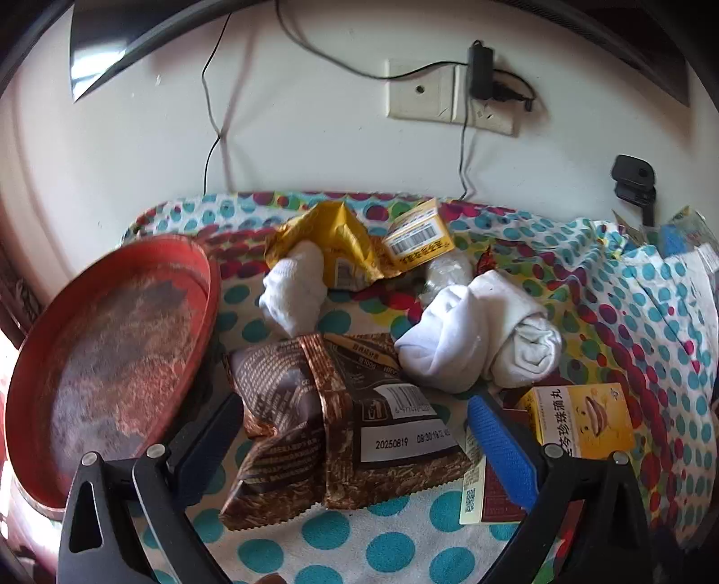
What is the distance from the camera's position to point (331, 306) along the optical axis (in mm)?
223

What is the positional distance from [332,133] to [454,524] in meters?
0.43

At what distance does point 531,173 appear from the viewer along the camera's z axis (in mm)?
306

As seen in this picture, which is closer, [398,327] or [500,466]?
[500,466]

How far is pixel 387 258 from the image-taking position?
20.6 centimetres

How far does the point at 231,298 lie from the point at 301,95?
0.29 m

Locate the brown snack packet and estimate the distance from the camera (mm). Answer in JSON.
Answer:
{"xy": [342, 427], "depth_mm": 100}

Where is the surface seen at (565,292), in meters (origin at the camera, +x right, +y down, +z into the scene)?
(0.202, -0.017, 0.208)

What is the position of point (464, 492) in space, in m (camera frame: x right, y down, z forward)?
(0.060, 0.100, 0.119)

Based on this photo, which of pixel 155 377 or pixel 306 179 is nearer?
pixel 155 377

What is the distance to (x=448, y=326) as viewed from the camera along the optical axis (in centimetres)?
13.6

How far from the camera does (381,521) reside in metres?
0.11

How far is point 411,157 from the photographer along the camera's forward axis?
1.093ft

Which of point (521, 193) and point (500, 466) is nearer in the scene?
point (500, 466)

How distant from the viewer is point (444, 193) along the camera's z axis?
36.4 centimetres

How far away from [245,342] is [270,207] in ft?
0.68

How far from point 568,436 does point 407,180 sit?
362 millimetres

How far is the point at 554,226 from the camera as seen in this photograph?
1.066 ft

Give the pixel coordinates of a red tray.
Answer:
(108, 360)
